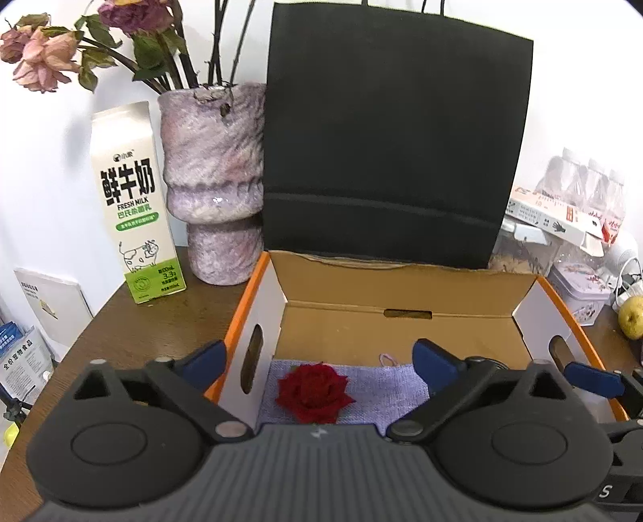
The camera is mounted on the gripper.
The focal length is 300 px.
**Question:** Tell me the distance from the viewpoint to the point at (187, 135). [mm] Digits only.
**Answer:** 251

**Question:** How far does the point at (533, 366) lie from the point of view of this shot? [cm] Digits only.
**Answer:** 8.0

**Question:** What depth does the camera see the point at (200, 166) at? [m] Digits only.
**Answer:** 0.269

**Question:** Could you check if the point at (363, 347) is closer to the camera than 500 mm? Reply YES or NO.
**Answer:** YES

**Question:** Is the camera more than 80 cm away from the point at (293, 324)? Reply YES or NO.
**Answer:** NO

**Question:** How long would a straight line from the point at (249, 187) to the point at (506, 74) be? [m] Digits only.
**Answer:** 0.286

